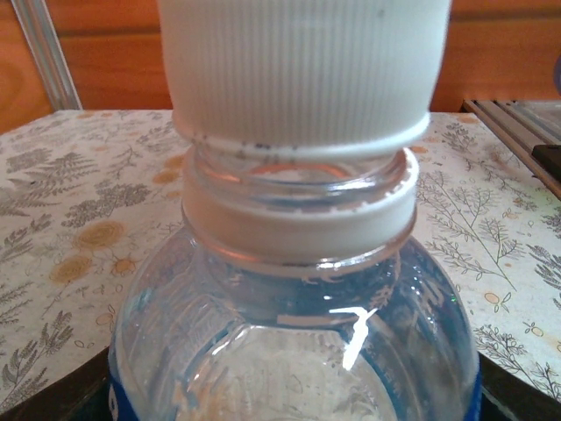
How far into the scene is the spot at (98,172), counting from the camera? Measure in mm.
385
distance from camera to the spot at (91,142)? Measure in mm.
469
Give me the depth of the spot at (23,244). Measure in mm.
275
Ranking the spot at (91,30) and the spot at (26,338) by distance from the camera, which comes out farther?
spot at (91,30)
